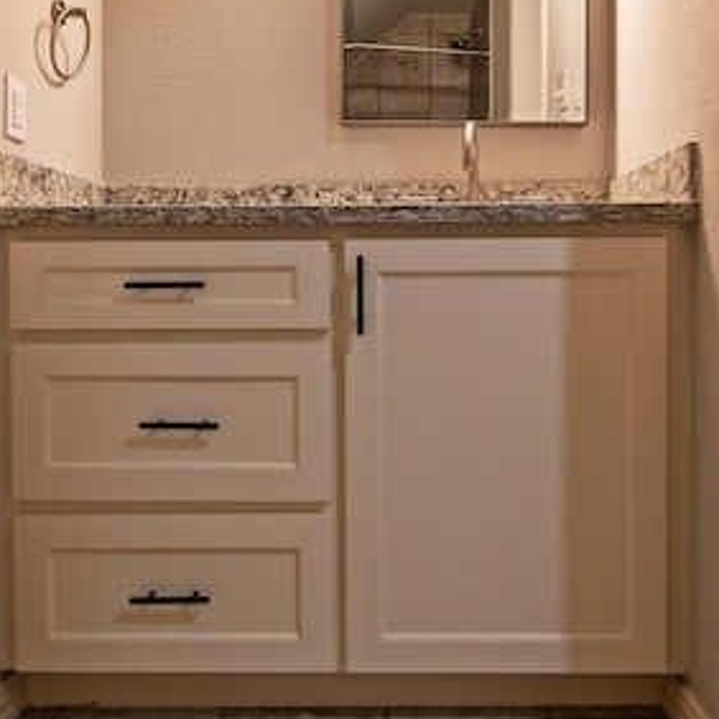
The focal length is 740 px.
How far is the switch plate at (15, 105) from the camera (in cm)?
136.5
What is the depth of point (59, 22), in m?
1.54
